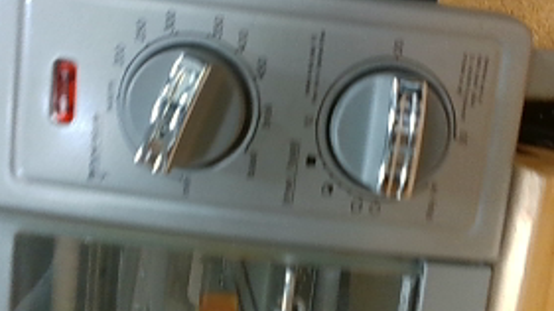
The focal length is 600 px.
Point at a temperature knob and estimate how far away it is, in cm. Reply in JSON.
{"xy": [188, 93], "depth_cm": 16.2}
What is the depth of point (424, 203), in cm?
19.1
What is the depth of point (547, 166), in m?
0.206
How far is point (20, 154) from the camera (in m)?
0.190
